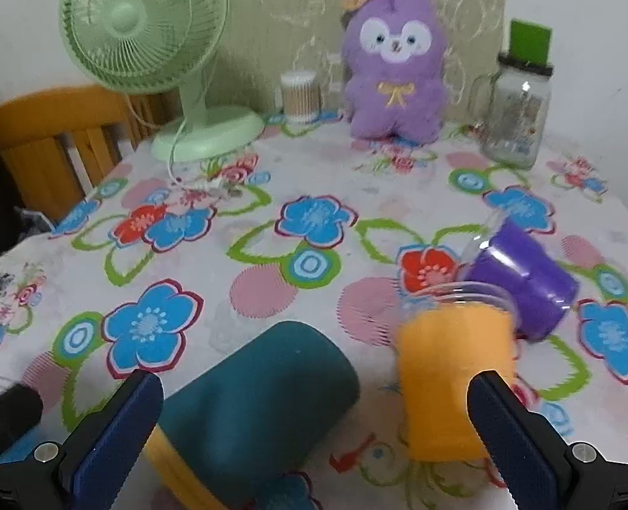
[request] Is it the spot at pixel 606,425 or the spot at pixel 489,159 that's closer to the camera?
[reply] the spot at pixel 606,425
[request] distance from camera to the spot at pixel 126,501? No need to be exact. Don't use digits.
[reply] sixteen centimetres
[request] How far into the scene is the spot at pixel 526,24, counting from the camera? No need to be exact. Don't use digits.
[reply] thirty centimetres
